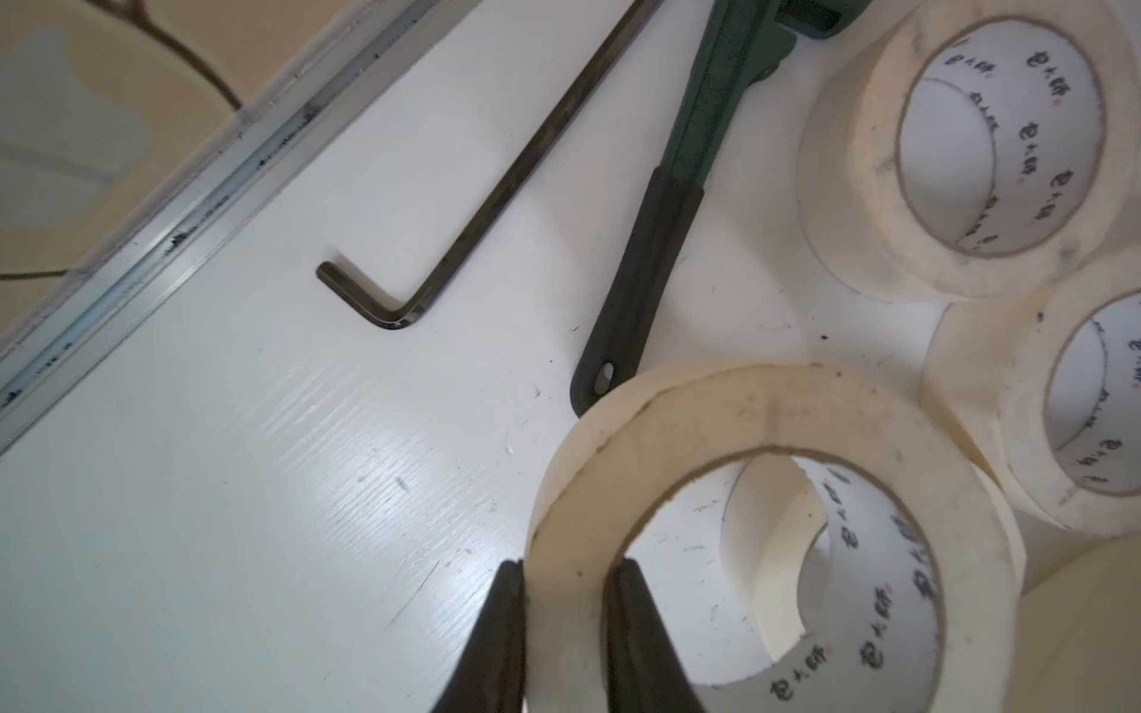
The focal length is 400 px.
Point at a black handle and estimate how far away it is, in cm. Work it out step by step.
Pixel: (612, 355)
Edge pixels: (611, 287), (657, 305)
Size in pixels = √((657 − 611)² + (305 − 287)²) = 49 px
Actual size ≈ 2.2 cm
Depth = focal length × actual size / size in pixels = 400 × 2.2 / 49 = 18.0 cm
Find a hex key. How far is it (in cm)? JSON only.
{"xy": [386, 318], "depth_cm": 17.5}
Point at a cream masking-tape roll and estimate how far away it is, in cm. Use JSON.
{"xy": [964, 174], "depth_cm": 18.6}
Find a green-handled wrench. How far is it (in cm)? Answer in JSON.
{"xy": [746, 43], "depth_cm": 16.0}
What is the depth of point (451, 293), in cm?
18.2
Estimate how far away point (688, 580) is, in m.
0.20
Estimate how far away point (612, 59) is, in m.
0.17
